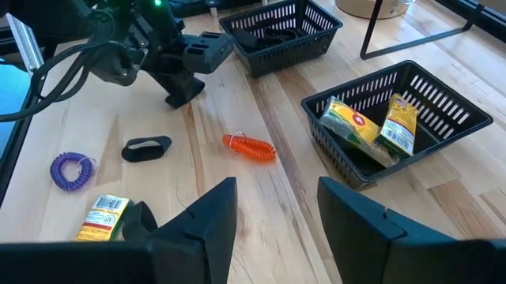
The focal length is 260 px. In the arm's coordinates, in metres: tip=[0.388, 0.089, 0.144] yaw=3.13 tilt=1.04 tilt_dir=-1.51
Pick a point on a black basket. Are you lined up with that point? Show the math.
Black basket: at (451, 117)
Going straight down, the gripper lands at: (292, 270)
Error right in the image ~ 0.186 m
Error up in the image ~ 0.142 m
Image right, in the arm's axes = (cos(yaw), sin(yaw)) = (cos(3.13), sin(3.13)) = (-1.000, 0.012)
Image up, in the arm's axes = (-sin(yaw), cos(yaw)) = (-0.012, -1.000)
Move = error right * image right + error up * image up = 0.186 * (-1.000, 0.012) + 0.142 * (-0.012, -1.000) = (-0.188, -0.140) m
New position = tip + move = (0.388, 0.089) + (-0.188, -0.140) = (0.200, -0.051) m
Distance to move = sqrt((-0.188)**2 + (-0.140)**2) = 0.234 m
Lined up (within 0.02 m)? 0.234 >= 0.02, so no
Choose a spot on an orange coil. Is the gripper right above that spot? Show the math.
Orange coil: at (257, 149)
Going straight down, the gripper lands at: (292, 270)
Error right in the image ~ -0.030 m
Error up in the image ~ 0.129 m
Image right, in the arm's axes = (cos(yaw), sin(yaw)) = (cos(3.13), sin(3.13)) = (-1.000, 0.012)
Image up, in the arm's axes = (-sin(yaw), cos(yaw)) = (-0.012, -1.000)
Move = error right * image right + error up * image up = -0.030 * (-1.000, 0.012) + 0.129 * (-0.012, -1.000) = (0.028, -0.129) m
New position = tip + move = (0.388, 0.089) + (0.028, -0.129) = (0.416, -0.040) m
Distance to move = sqrt(0.028**2 + (-0.129)**2) = 0.132 m
Lined up (within 0.02 m)? 0.132 >= 0.02, so no
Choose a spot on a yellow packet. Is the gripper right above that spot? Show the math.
Yellow packet: at (99, 229)
Going straight down, the gripper lands at: (292, 270)
Error right in the image ~ -0.181 m
Error up in the image ~ 0.034 m
Image right, in the arm's axes = (cos(yaw), sin(yaw)) = (cos(3.13), sin(3.13)) = (-1.000, 0.012)
Image up, in the arm's axes = (-sin(yaw), cos(yaw)) = (-0.012, -1.000)
Move = error right * image right + error up * image up = -0.181 * (-1.000, 0.012) + 0.034 * (-0.012, -1.000) = (0.181, -0.036) m
New position = tip + move = (0.388, 0.089) + (0.181, -0.036) = (0.569, 0.053) m
Distance to move = sqrt(0.181**2 + (-0.036)**2) = 0.185 m
Lined up (within 0.02 m)? 0.185 >= 0.02, so no
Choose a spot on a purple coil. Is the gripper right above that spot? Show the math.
Purple coil: at (69, 185)
Going straight down, the gripper lands at: (292, 270)
Error right in the image ~ -0.243 m
Error up in the image ~ 0.087 m
Image right, in the arm's axes = (cos(yaw), sin(yaw)) = (cos(3.13), sin(3.13)) = (-1.000, 0.012)
Image up, in the arm's axes = (-sin(yaw), cos(yaw)) = (-0.012, -1.000)
Move = error right * image right + error up * image up = -0.243 * (-1.000, 0.012) + 0.087 * (-0.012, -1.000) = (0.242, -0.090) m
New position = tip + move = (0.388, 0.089) + (0.242, -0.090) = (0.630, -0.001) m
Distance to move = sqrt(0.242**2 + (-0.090)**2) = 0.258 m
Lined up (within 0.02 m)? 0.258 >= 0.02, so no
